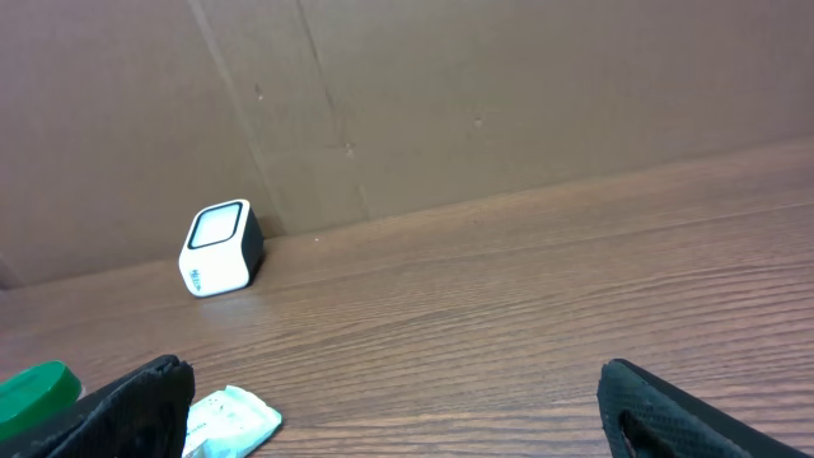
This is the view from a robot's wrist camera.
> If we only count the gripper's forward direction, how far is the pale green tissue packet from the fingertips?
a: 4.6 cm b: 6.9 cm c: 10.3 cm d: 15.4 cm
d
> how far left or right do the fingers have to go to be in line with the pale green tissue packet
a: 13.3 cm to the right b: 13.3 cm to the left
b
